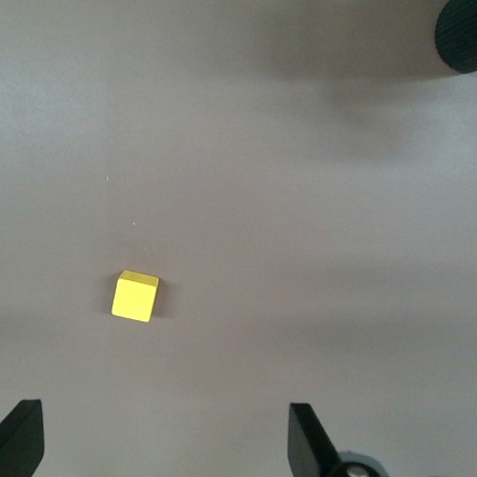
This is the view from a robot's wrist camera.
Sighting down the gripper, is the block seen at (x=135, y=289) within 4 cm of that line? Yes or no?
no
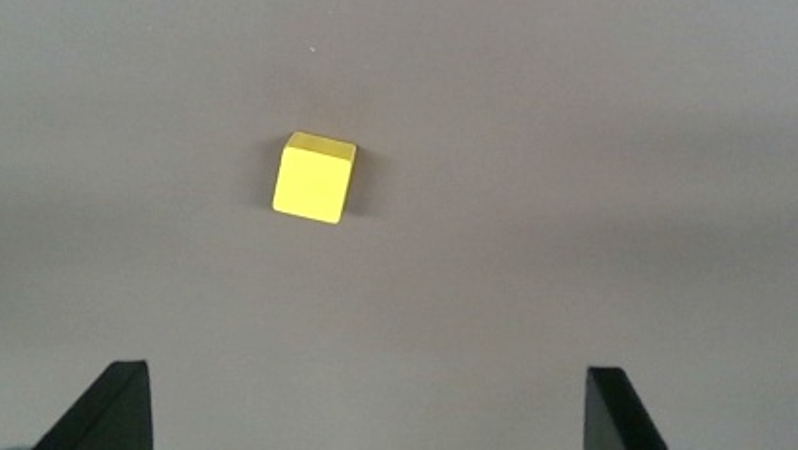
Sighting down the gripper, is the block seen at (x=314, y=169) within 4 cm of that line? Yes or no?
no
